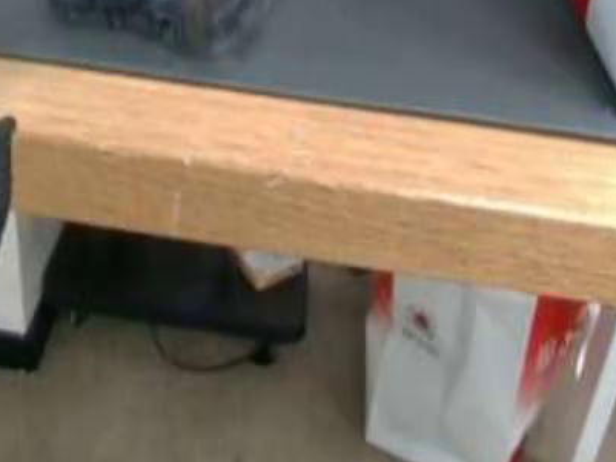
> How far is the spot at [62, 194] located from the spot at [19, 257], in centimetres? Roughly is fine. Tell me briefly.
Between the spot at [62, 194] and the spot at [19, 257], the distance is 94 cm.
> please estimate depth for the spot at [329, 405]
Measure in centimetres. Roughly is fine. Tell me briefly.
The distance between the lens and the spot at [329, 405] is 120 cm.
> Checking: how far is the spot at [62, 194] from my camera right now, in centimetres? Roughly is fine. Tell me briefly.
The spot at [62, 194] lies at roughly 22 cm from the camera.
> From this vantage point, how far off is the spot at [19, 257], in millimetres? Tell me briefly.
The spot at [19, 257] lies at roughly 1088 mm from the camera.
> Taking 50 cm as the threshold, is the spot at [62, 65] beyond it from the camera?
no
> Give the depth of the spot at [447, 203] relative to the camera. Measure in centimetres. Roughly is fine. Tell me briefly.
The range from the camera to the spot at [447, 203] is 21 cm.
